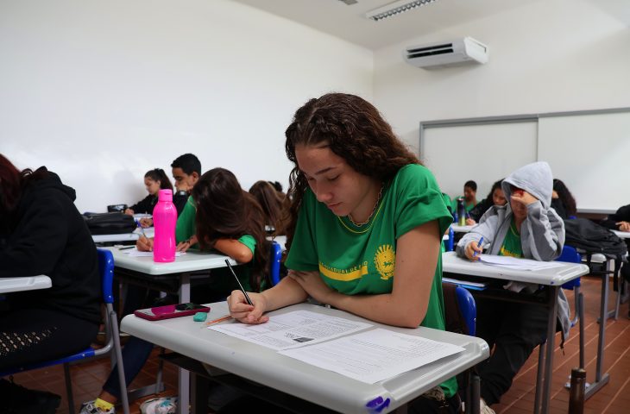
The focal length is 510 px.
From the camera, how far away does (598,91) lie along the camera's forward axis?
6.35m

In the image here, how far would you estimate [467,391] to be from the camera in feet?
3.46

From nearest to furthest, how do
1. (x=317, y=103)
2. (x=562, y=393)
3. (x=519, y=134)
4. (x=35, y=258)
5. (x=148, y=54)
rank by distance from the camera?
(x=317, y=103)
(x=35, y=258)
(x=562, y=393)
(x=148, y=54)
(x=519, y=134)

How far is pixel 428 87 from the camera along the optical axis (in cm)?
791

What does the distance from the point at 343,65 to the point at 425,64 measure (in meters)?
1.28

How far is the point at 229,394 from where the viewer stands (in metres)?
1.22

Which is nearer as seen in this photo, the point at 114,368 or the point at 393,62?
the point at 114,368

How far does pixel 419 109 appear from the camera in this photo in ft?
26.3

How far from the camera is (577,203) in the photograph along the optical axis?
6.52 m

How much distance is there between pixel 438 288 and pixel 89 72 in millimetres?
4979

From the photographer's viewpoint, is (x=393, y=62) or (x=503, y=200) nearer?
(x=503, y=200)

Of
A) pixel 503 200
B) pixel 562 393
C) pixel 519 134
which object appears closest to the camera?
pixel 562 393

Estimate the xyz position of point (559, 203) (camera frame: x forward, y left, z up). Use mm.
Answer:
(4367, -2090, 26)

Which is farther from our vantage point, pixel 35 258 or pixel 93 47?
pixel 93 47

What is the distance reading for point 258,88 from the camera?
676cm

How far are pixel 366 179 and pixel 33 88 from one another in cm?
469

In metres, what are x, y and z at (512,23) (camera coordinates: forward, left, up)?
(7.03, -2.71, 2.52)

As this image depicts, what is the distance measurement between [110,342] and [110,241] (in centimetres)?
164

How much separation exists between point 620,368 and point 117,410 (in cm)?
275

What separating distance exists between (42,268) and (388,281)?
118 centimetres

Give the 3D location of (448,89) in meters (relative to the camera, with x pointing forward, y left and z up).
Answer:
(7.70, -2.01, 1.78)

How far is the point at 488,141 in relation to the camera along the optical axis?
7270 millimetres

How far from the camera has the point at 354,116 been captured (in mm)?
1150
